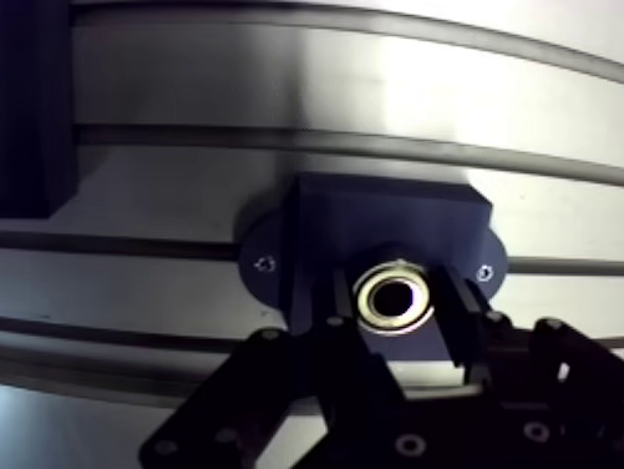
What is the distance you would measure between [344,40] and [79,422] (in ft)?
0.755

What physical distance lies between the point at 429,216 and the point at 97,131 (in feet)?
0.454

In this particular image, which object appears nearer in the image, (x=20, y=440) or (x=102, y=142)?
(x=102, y=142)

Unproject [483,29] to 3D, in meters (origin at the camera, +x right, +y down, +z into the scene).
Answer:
(0.070, -0.084, 0.173)

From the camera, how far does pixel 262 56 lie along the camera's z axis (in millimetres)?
172

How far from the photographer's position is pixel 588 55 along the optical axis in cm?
18.0

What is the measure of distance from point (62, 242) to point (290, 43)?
135mm

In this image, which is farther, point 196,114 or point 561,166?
point 561,166

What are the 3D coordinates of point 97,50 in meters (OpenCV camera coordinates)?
(-0.085, -0.073, 0.166)

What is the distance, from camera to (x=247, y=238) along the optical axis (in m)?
0.192

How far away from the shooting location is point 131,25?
0.163 metres

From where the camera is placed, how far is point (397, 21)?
0.568ft

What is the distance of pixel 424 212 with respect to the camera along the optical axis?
17.3 centimetres

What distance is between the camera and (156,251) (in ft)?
0.674

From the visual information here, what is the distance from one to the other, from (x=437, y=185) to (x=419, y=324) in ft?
0.185

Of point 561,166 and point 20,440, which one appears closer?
point 561,166

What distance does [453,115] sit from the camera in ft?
0.605

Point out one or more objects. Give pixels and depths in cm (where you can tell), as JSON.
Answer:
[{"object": "metal ring bearing", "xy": [395, 297]}, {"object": "dark blue housing", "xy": [382, 212], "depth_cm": 17.3}]
